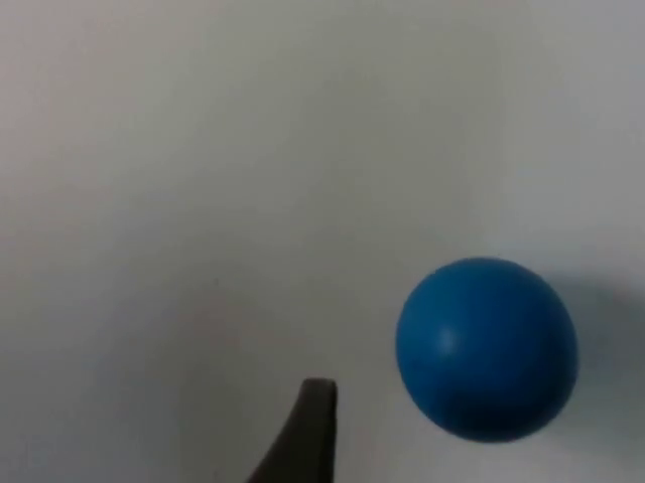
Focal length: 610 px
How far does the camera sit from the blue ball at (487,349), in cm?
13.8 centimetres
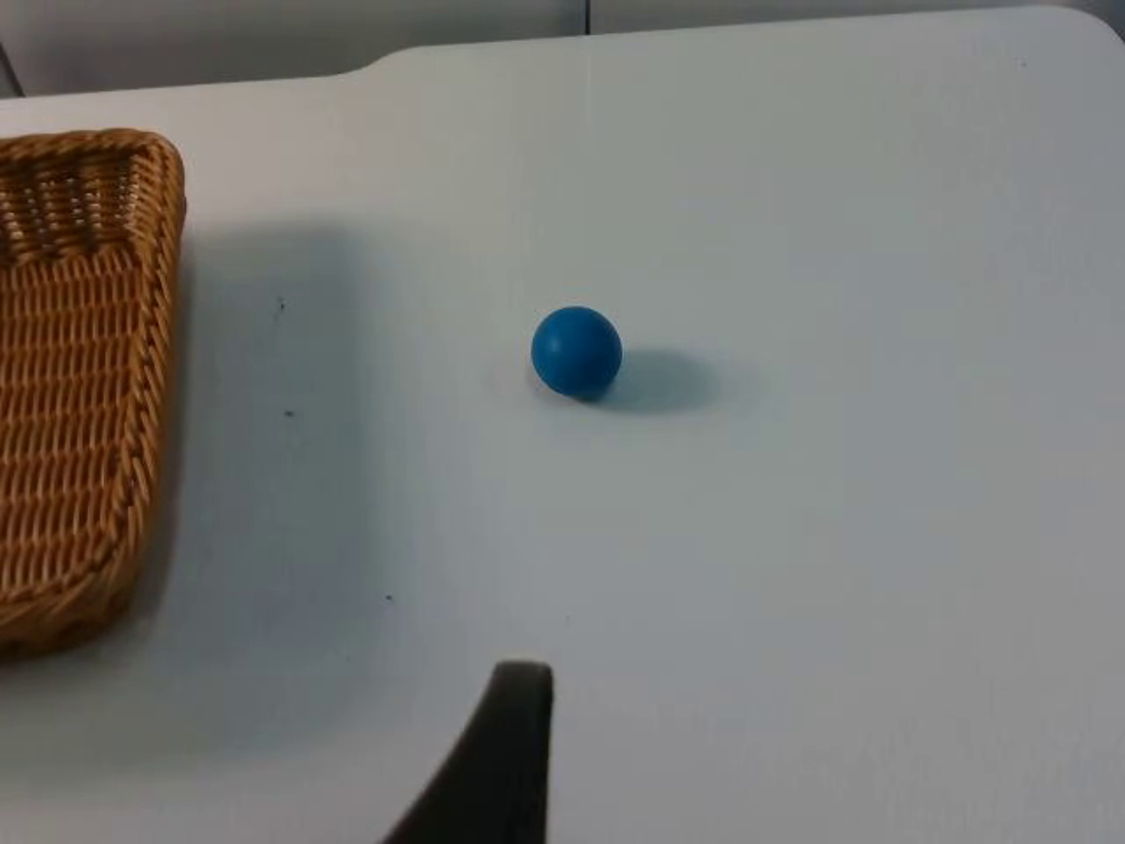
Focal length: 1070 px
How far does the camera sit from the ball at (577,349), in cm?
49.6 centimetres
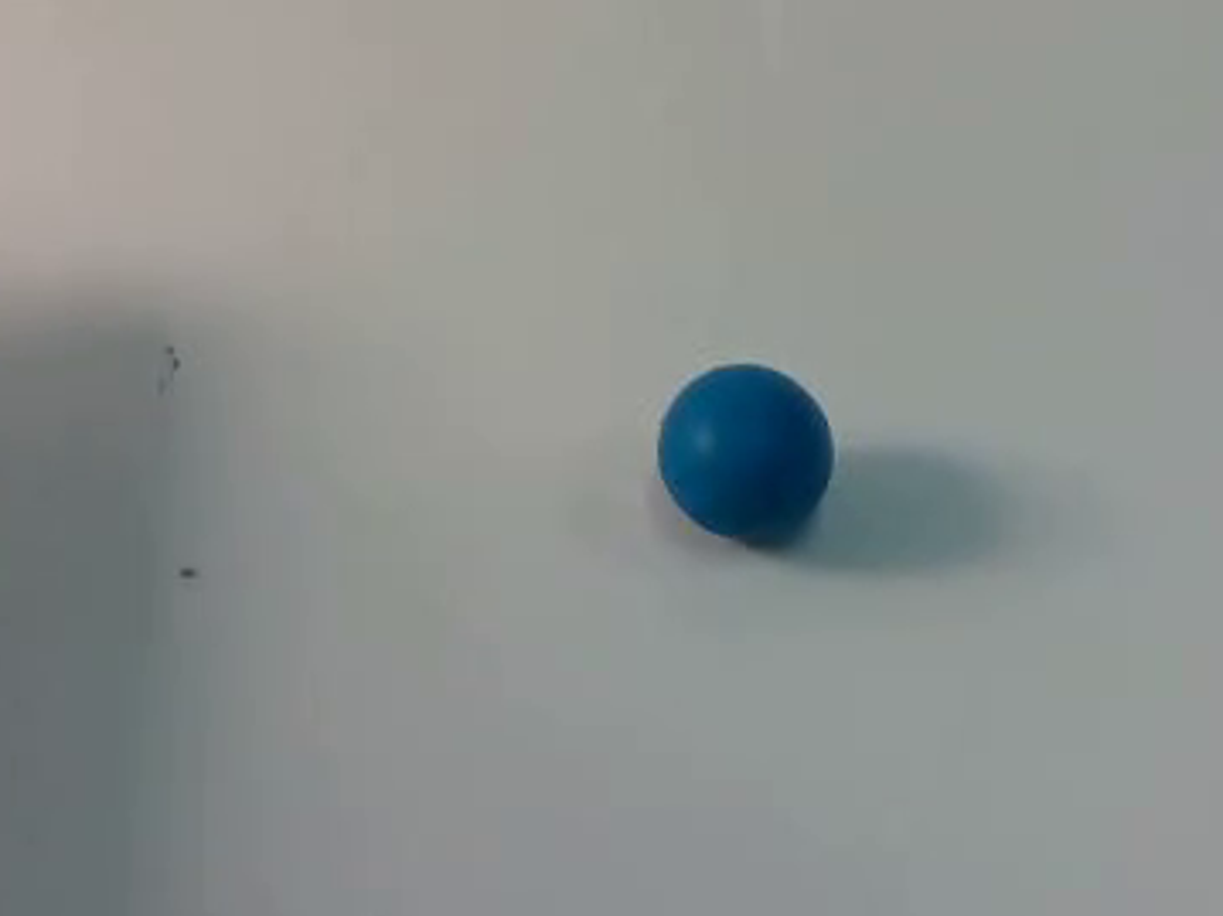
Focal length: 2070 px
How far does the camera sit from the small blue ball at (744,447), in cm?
49.6 centimetres
